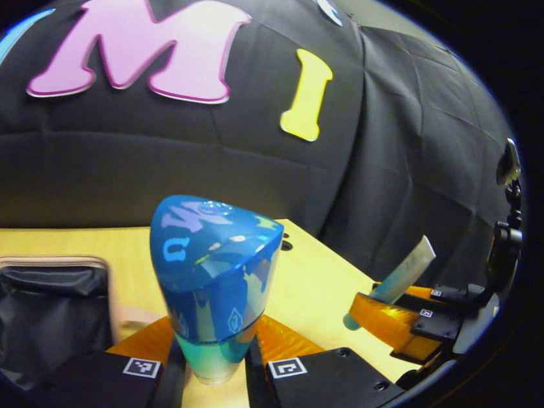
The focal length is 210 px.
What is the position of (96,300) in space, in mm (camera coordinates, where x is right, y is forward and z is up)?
(-215, 166, -143)

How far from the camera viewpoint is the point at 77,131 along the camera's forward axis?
0.627ft

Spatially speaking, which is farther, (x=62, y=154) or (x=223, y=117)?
(x=223, y=117)

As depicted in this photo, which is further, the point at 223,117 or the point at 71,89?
the point at 223,117

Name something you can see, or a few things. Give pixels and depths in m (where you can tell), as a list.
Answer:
- tube [402, 272]
- worktop [314, 288]: 0.380 m
- bottle [212, 282]: 0.046 m

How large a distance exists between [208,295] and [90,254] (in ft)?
1.171

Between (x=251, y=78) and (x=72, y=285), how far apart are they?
487 mm

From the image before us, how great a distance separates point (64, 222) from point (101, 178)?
5.37 inches

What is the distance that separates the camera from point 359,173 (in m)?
0.678

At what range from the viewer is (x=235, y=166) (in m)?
0.415

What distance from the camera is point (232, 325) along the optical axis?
0.187ft

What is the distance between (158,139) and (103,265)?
240mm

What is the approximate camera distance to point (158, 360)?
57 millimetres

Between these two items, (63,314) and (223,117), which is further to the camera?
(223,117)

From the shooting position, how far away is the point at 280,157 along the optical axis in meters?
0.478

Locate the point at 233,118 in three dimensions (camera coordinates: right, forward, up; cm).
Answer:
(-6.3, 35.8, 18.4)

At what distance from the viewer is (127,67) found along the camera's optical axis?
190 mm

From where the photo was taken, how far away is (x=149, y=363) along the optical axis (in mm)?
50
